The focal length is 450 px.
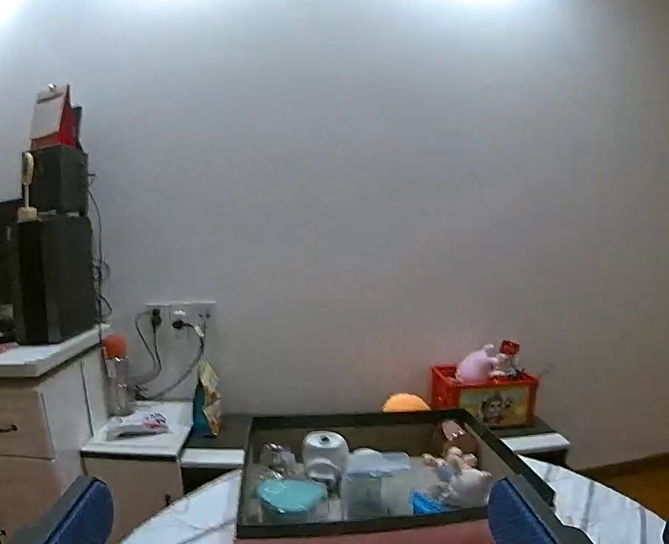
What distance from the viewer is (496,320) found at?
1.562m

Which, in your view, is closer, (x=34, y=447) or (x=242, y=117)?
(x=34, y=447)

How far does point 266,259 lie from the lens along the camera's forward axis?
147.1 centimetres

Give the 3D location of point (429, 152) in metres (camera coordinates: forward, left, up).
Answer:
(1.514, -0.330, 0.419)

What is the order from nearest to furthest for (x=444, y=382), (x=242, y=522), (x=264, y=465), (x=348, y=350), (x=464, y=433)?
(x=242, y=522), (x=264, y=465), (x=464, y=433), (x=444, y=382), (x=348, y=350)

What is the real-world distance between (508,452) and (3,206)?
1.562 meters

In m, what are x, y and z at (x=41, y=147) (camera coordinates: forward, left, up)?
(1.134, 0.863, 0.418)

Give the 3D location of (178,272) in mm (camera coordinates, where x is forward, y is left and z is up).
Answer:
(1444, 513, 8)

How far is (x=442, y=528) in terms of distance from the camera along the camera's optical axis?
313mm

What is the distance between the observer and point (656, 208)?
64.05 inches

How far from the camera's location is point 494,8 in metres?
1.522

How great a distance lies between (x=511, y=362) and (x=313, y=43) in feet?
4.298

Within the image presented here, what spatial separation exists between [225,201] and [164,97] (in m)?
0.442

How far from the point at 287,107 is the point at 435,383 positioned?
1.054 metres

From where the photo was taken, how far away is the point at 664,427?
1.680m

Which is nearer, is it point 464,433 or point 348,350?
point 464,433

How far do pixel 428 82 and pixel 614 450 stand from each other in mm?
1713

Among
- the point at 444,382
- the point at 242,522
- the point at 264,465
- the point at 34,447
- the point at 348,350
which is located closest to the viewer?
the point at 242,522

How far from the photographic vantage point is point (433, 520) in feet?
1.022

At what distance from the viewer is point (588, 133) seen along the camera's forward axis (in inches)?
62.12

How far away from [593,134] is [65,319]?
2.011m

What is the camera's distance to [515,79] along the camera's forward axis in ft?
5.049

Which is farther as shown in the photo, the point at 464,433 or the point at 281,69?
the point at 281,69
